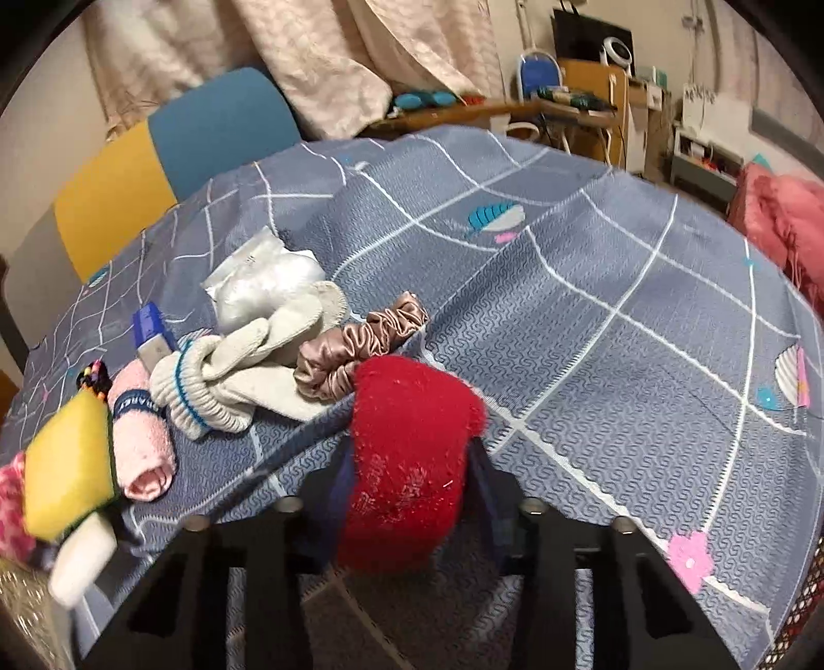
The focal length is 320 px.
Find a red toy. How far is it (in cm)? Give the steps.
Location: (416, 417)
Edge pixels: (354, 460), (464, 471)
Apparent size = √((464 - 354)² + (471 - 460)²) = 111 px
True size ≈ 3.8 cm
Distance = focal length × true size / apparent size = 320 × 3.8 / 111 = 11.0 cm
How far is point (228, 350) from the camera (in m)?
0.147
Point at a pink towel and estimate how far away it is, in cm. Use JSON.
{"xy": [144, 454], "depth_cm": 12.6}
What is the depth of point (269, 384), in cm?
15.2
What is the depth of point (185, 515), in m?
0.125
